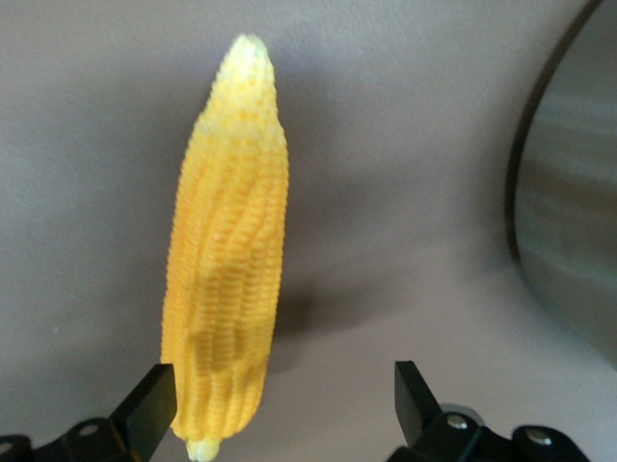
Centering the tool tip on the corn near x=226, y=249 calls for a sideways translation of 2.2 centimetres left.
